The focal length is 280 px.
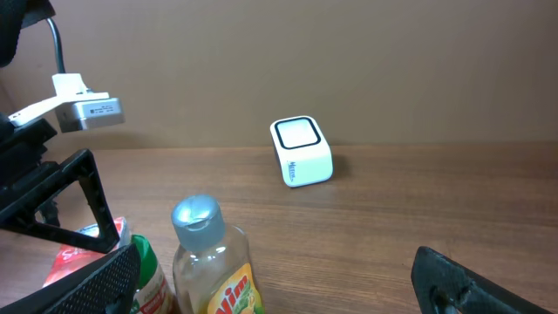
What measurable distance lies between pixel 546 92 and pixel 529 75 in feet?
0.144

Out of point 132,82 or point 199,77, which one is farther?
point 132,82

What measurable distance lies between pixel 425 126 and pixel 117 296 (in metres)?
0.602

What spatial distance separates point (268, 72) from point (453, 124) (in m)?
0.383

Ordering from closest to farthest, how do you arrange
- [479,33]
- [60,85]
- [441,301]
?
[441,301] → [60,85] → [479,33]

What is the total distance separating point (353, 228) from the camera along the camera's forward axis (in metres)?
0.383

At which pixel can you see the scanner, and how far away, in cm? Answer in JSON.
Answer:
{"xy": [302, 150], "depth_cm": 48.8}

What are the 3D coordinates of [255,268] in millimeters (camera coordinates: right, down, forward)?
(-24, 136, 343)

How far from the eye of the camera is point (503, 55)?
47.5 cm

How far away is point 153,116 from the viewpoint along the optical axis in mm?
736

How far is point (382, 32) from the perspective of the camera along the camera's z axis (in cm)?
50.9

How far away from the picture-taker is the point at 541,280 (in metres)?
0.278

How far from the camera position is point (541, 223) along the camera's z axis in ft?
1.125

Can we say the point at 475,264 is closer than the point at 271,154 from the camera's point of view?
Yes

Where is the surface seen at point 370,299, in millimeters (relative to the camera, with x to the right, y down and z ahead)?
(95, 145, 285)

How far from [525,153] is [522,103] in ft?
0.299

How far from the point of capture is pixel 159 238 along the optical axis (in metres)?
0.421

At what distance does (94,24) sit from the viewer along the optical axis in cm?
65.6

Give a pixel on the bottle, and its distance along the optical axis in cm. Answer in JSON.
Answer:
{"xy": [214, 261], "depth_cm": 18.4}
